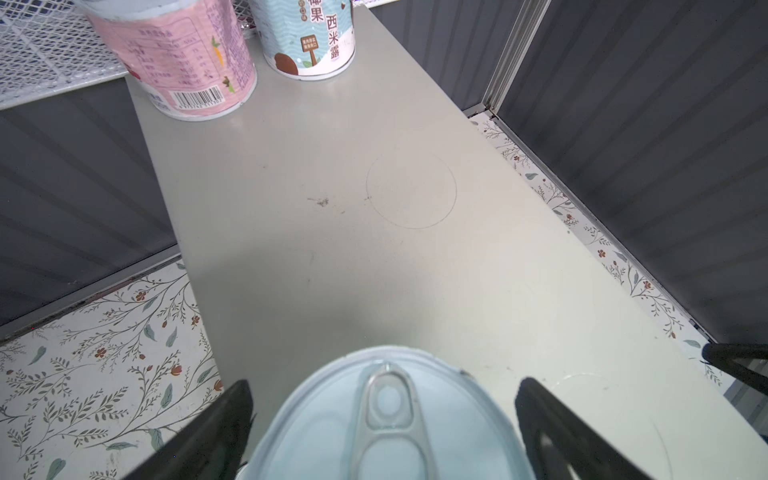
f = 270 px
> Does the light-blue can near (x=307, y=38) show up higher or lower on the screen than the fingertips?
higher
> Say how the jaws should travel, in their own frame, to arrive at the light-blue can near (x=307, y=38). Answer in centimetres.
left 5.0, up 12.1, forward 16.6
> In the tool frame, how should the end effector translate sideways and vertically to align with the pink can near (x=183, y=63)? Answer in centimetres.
left 11.4, up 10.4
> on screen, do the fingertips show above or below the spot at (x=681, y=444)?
above
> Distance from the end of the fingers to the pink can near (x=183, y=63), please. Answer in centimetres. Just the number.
19.7
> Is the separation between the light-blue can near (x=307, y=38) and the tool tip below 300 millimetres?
yep
